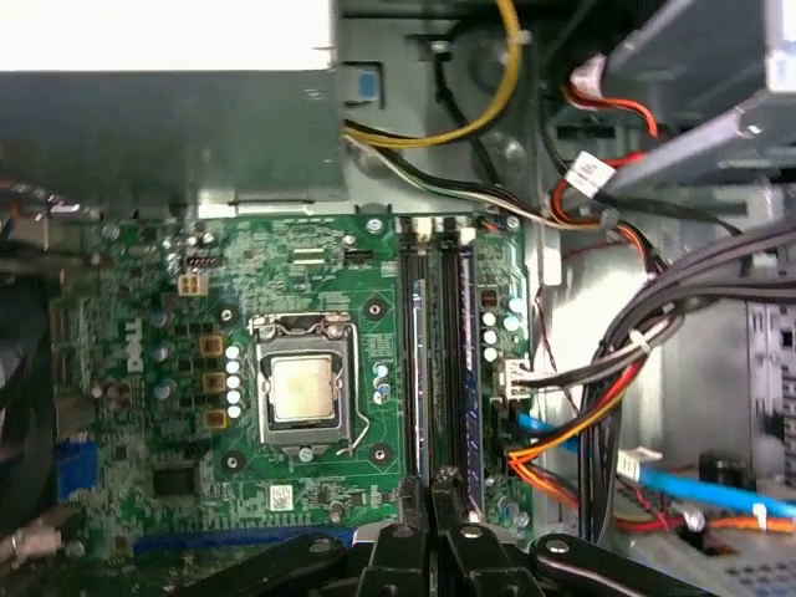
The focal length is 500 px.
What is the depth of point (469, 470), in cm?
24.5
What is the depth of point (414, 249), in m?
0.247
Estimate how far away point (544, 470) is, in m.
0.226
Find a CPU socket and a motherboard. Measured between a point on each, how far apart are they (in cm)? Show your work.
CPU socket: pixel (305, 348), depth ≈ 24.7 cm
Motherboard: pixel (271, 366), depth ≈ 24.7 cm
Difference in the image plane ≈ 1.9 cm
Depth difference = 24.7 - 24.7 = 0.0 cm
Total distance = √(difference in the image plane² + depth difference²) = √(1.9² + 0.0²) = 1.9 cm
